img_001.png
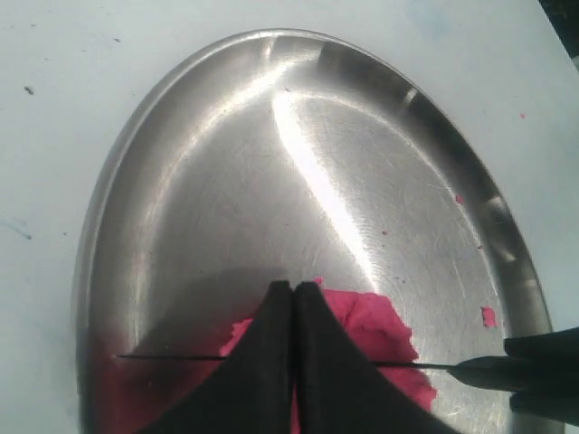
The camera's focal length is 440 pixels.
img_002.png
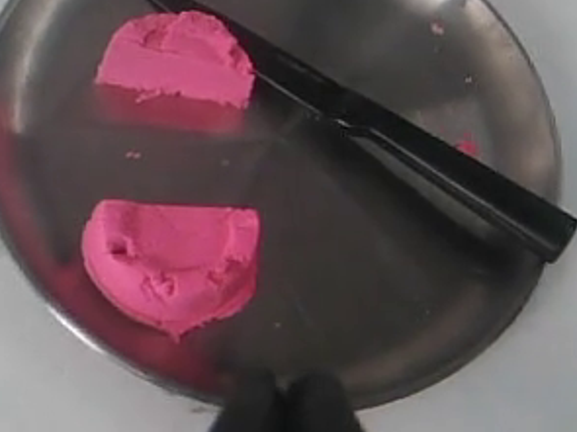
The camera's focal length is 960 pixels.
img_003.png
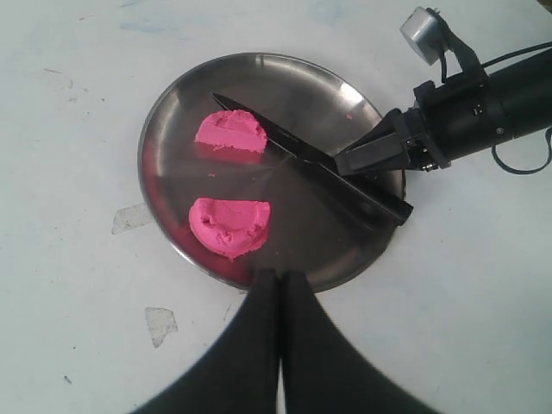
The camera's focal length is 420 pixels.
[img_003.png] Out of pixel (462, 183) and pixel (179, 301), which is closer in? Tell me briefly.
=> Should be pixel (179, 301).
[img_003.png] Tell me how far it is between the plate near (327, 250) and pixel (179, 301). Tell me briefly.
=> ~13.9 centimeters
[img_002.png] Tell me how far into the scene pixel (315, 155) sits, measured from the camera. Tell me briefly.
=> Around 43.6 centimeters.
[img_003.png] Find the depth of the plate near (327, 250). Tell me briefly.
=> Its depth is about 39.4 centimeters.
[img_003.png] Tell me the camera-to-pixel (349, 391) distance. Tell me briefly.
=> Roughly 6.4 centimeters from the viewpoint.
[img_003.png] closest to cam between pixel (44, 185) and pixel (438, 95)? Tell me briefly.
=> Closer: pixel (438, 95)
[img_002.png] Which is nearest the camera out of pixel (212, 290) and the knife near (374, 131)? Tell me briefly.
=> Pixel (212, 290) is in front.
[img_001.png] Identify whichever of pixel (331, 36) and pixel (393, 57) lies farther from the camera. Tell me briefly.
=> Pixel (393, 57) is deeper.
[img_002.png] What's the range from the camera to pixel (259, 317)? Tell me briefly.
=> Pixel (259, 317) sits about 39.5 centimeters away.
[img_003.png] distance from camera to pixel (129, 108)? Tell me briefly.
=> Roughly 42.0 centimeters.
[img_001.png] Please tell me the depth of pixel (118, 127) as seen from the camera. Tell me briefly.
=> About 15.2 centimeters from the camera.
